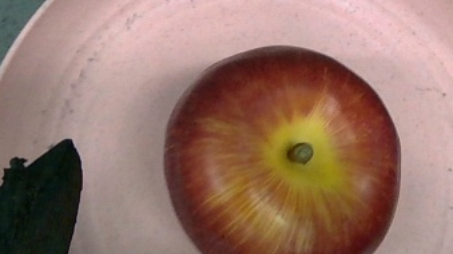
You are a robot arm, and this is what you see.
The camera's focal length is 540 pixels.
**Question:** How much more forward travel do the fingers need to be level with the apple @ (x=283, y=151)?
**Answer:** Close to 42 mm.

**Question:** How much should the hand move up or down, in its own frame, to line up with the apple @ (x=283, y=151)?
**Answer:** Move 32 mm down.

